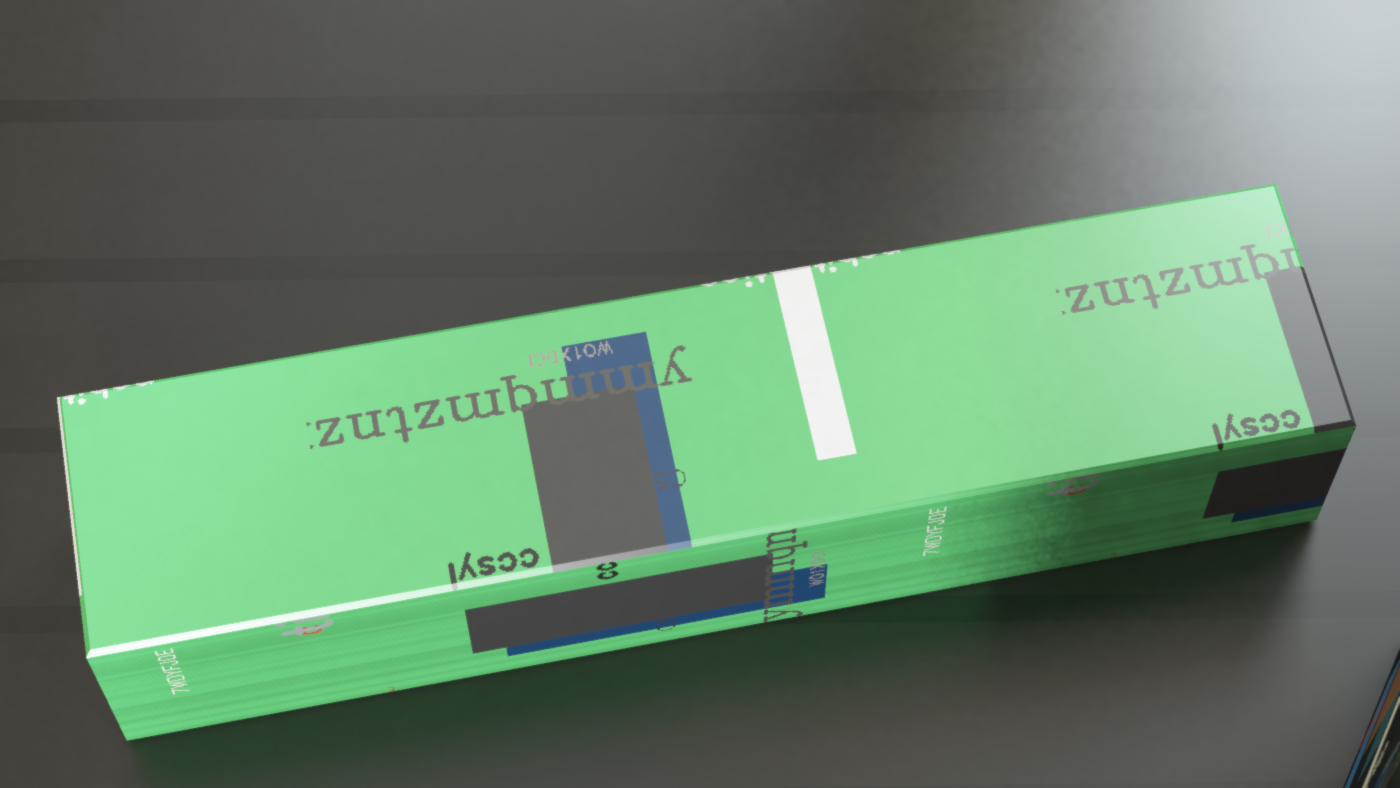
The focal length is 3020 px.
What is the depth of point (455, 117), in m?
0.534
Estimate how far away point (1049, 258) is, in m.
0.479
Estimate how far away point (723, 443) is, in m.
0.464
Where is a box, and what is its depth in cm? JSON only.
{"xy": [697, 460], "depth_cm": 46.3}
